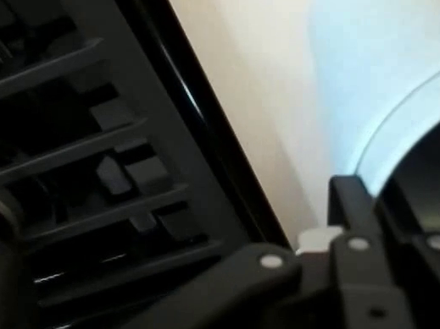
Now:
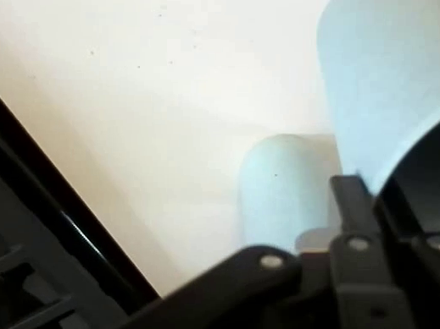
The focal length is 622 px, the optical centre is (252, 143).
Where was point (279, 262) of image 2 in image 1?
on the gripper
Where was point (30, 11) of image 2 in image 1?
out of view
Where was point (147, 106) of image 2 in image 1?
out of view
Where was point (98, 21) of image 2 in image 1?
out of view
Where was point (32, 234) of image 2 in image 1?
out of view
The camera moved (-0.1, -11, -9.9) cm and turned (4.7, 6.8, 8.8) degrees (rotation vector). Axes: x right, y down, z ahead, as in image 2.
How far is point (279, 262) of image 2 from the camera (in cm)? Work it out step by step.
Match in image 1: it moves with the camera, so can't triangulate
Depth ≈ 11.9 cm
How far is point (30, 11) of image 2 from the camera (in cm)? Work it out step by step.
Match in image 1: out of view, so can't triangulate
Depth ≈ 33.6 cm
